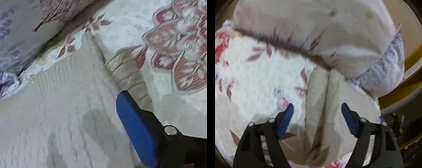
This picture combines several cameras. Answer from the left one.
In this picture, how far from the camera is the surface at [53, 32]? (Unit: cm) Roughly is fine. 26 centimetres
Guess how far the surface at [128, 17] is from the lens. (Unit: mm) 207 millimetres
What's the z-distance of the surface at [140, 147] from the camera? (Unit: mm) 94 millimetres
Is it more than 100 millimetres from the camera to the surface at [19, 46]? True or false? True
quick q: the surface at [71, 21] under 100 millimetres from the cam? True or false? False
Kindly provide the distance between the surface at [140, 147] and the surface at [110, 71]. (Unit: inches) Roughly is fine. 4 inches
